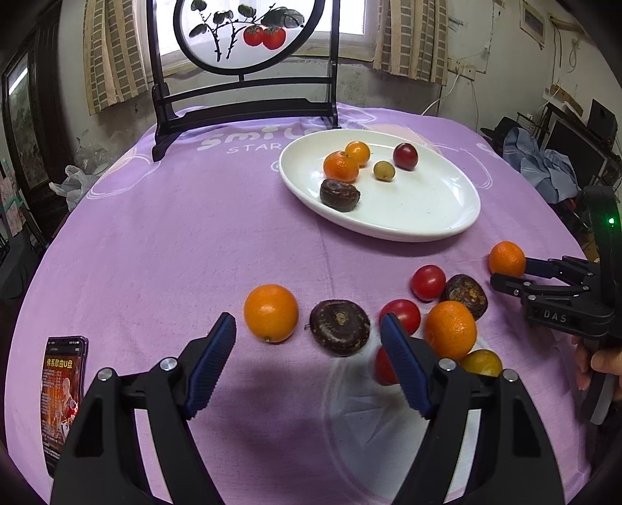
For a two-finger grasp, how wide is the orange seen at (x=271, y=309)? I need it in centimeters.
Close to 4 centimeters.
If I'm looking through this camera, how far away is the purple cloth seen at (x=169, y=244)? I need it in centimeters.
Roughly 22 centimeters from the viewpoint.
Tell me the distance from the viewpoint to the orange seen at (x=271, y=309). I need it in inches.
Roughly 6 inches.
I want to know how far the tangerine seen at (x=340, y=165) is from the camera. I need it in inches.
About 10 inches from the camera.
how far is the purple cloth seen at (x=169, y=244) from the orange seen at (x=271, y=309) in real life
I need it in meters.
Estimated: 0.15 meters.
